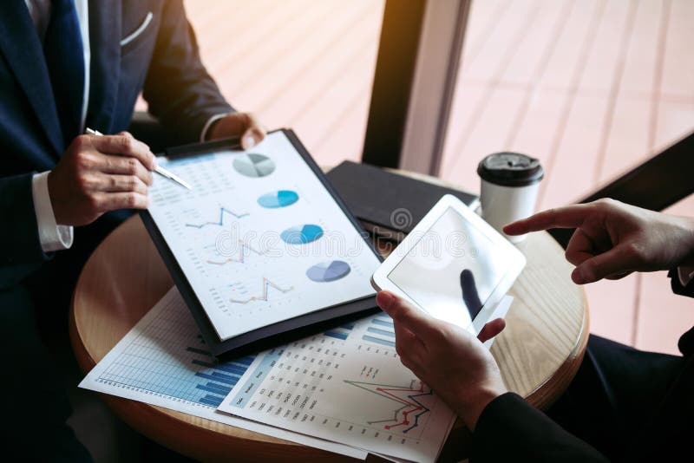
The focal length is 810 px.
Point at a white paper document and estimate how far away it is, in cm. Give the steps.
Pixel: (259, 236)
Endpoints: (155, 177), (370, 295)
Size in pixels = √((370 − 155)² + (295 − 177)²) = 245 px
Real size ≈ 31.6 cm
Depth = focal length × real size / size in pixels = 810 × 31.6 / 245 = 104.5 cm
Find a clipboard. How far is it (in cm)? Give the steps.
Pixel: (280, 326)
Endpoints: (171, 149), (308, 335)
Size in pixels = √((308 − 171)² + (335 − 149)²) = 231 px
Real size ≈ 27.3 cm
Depth = focal length × real size / size in pixels = 810 × 27.3 / 231 = 95.7 cm
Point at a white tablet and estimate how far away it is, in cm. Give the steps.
Pixel: (451, 265)
Endpoints: (382, 264), (522, 267)
Size in pixels = √((522 − 382)² + (267 − 264)²) = 140 px
Real size ≈ 16.8 cm
Depth = focal length × real size / size in pixels = 810 × 16.8 / 140 = 97.2 cm
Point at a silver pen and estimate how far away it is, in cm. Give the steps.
Pixel: (156, 168)
Endpoints: (86, 128), (192, 188)
Size in pixels = √((192 − 86)² + (188 − 128)²) = 122 px
Real size ≈ 15.9 cm
Depth = focal length × real size / size in pixels = 810 × 15.9 / 122 = 105.6 cm
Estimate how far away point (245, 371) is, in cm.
92.2
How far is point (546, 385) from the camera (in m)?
0.928
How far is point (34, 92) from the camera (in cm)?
112.0
